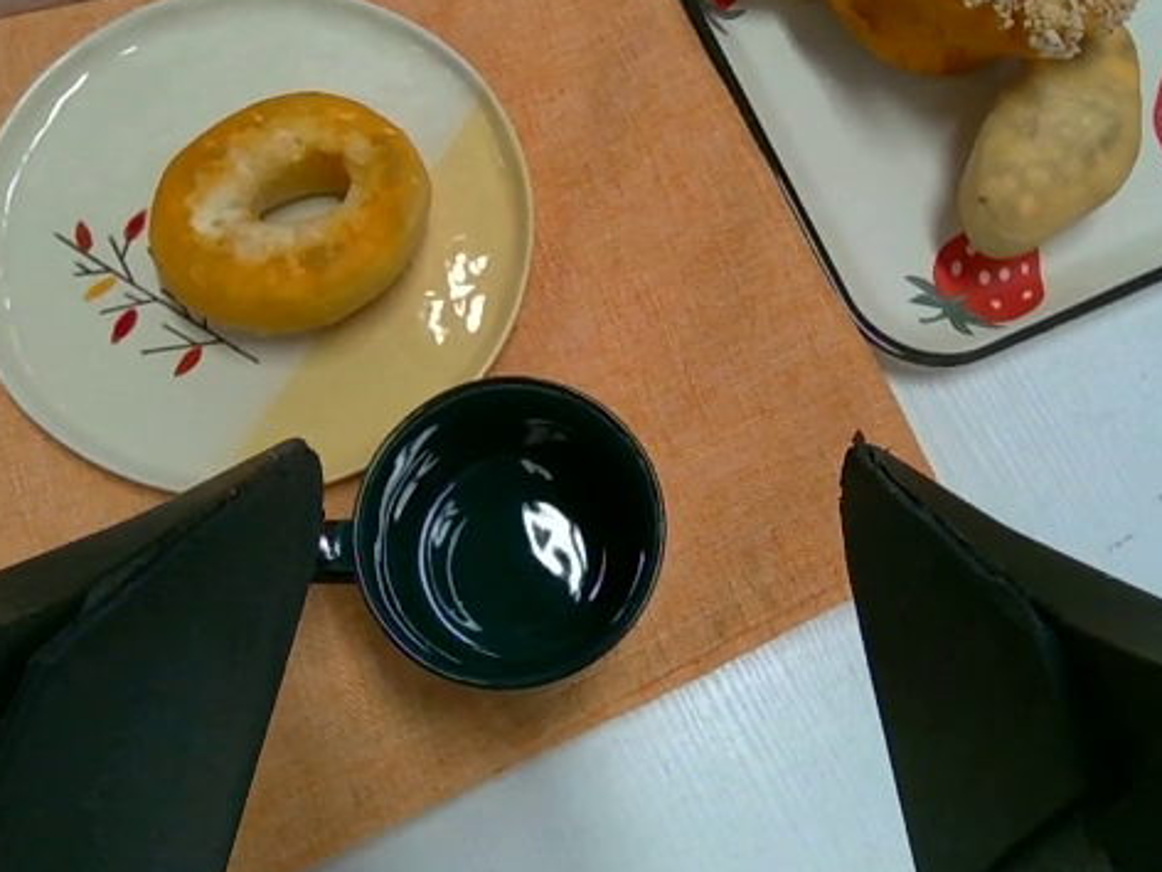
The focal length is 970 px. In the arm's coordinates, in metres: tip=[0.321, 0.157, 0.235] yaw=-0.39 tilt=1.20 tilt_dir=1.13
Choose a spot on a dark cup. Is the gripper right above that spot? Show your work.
Dark cup: at (503, 540)
Going straight down, the gripper lands at: (531, 580)
Offset right in the image ≈ -0.010 m
Offset up in the image ≈ 0.014 m
Image right, in the arm's axes = (cos(yaw), sin(yaw)) = (cos(-0.39), sin(-0.39)) = (0.925, -0.380)
Image up, in the arm's axes = (-sin(yaw), cos(yaw)) = (0.380, 0.925)
Move = offset right × image right + offset up × image up = -0.010 × (0.925, -0.380) + 0.014 × (0.380, 0.925) = (-0.004, 0.017) m
Target = tip + move = (0.321, 0.157) + (-0.004, 0.017) = (0.317, 0.174) m
Length of the move = √((-0.004)² + 0.017²) = 0.017 m
Lined up (within 0.02 m)? 0.017 < 0.02, so yes
